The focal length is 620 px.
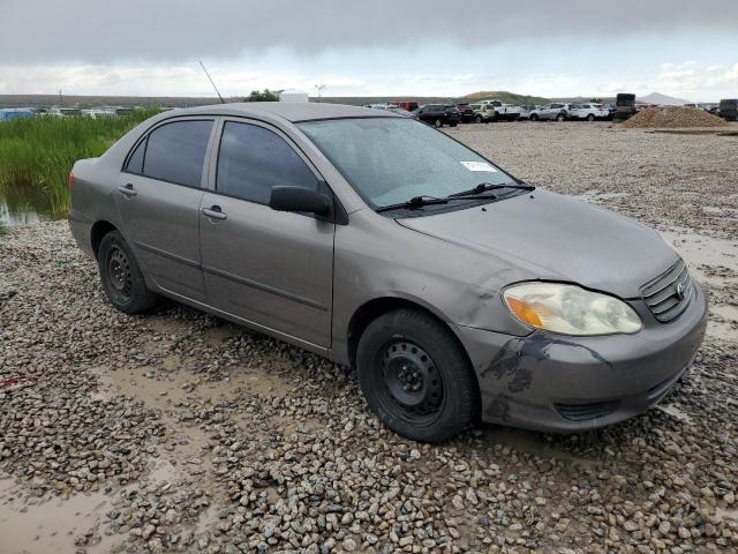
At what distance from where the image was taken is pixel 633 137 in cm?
2742

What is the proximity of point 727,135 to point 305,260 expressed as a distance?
98.4 feet

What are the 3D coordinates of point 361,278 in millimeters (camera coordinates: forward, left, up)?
(3295, 40, -9)

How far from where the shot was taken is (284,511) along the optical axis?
2.81 meters

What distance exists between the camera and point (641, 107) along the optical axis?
54.3 metres

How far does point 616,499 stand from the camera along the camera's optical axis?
2859mm

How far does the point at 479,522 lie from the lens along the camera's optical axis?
2762 millimetres

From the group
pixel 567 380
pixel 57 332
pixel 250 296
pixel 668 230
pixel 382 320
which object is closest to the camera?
pixel 567 380

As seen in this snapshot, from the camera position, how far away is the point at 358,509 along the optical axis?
284 cm

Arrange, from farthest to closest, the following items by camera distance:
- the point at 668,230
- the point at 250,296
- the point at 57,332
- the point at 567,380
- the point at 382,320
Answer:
the point at 668,230
the point at 57,332
the point at 250,296
the point at 382,320
the point at 567,380

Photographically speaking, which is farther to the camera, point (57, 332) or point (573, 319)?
point (57, 332)

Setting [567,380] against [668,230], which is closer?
[567,380]

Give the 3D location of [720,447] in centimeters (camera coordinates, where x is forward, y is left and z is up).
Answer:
(324, -183, -89)

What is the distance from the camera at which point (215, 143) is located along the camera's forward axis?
166 inches

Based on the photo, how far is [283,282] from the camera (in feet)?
12.2

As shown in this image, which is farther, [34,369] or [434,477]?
[34,369]

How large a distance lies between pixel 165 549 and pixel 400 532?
39.5 inches

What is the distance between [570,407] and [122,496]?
2145 mm

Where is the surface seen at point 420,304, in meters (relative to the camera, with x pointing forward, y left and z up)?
(3.07, -0.25, -0.13)

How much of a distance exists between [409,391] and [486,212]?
3.57 feet

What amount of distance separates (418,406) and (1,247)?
6.79 meters

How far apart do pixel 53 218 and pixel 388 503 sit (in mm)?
9948

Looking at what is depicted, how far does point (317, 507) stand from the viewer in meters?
2.85
